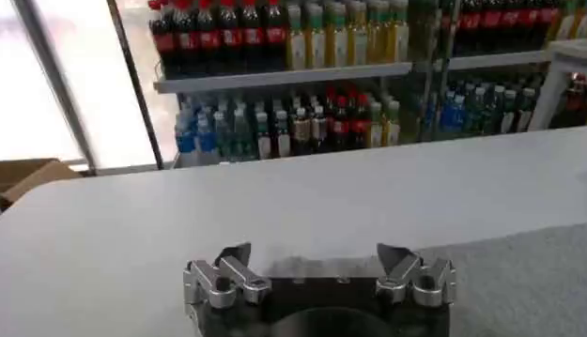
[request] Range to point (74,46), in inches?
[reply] 70.0
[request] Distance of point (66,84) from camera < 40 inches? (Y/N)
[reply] N.
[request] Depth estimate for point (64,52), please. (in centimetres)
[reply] 179.9
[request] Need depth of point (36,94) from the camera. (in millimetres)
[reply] 1929
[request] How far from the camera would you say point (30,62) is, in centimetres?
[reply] 183.4
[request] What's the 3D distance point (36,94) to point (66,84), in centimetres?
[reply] 22.2
